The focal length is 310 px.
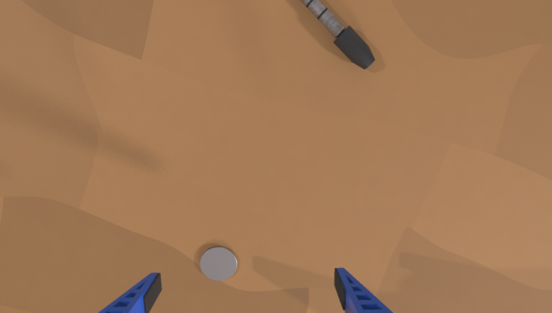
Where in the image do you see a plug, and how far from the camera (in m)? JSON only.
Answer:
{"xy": [344, 36], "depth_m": 0.144}

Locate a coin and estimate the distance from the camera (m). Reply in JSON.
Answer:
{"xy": [218, 263], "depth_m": 0.174}

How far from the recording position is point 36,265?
0.174 metres

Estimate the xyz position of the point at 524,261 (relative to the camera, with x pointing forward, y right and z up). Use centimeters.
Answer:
(18.2, 14.7, -6.2)

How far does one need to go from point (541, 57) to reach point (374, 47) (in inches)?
3.44

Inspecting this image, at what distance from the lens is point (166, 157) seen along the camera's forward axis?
0.163m

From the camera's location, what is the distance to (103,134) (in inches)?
6.30

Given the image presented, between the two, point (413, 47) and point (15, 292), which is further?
point (15, 292)

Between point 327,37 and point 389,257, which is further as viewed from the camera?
point 389,257

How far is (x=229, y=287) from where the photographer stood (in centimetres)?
18.0

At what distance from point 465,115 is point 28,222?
24.3 centimetres

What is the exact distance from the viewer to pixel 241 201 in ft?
0.556

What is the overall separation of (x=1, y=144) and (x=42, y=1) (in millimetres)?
75

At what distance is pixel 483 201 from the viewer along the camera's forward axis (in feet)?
0.570

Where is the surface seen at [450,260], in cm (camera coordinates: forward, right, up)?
(18.1, 10.2, -6.1)

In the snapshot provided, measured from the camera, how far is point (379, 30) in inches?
6.04

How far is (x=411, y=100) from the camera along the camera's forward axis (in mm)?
161

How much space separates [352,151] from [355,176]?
0.046 ft
